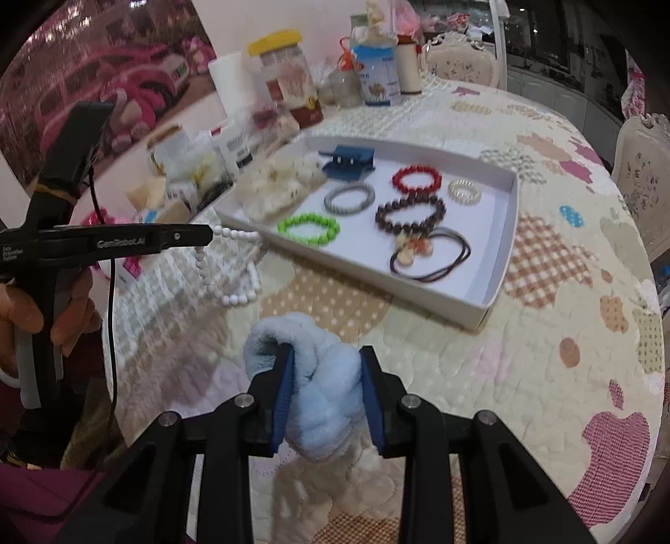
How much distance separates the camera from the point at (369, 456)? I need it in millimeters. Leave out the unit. 139
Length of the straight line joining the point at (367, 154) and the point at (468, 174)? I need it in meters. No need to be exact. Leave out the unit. 0.14
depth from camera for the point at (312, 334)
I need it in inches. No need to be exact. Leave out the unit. 5
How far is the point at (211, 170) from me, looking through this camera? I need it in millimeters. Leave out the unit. 409
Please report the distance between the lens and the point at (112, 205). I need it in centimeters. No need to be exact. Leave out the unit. 35
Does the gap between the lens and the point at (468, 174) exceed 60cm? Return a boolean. False
